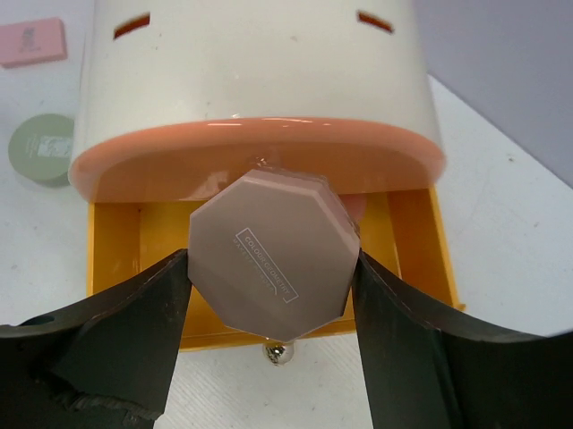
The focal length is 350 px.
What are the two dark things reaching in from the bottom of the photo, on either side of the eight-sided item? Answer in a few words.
the gripper's fingers
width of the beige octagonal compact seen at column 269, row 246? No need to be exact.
Looks like 7 cm.
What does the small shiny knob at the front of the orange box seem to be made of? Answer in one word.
metal
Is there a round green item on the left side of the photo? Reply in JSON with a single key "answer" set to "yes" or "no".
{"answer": "yes"}
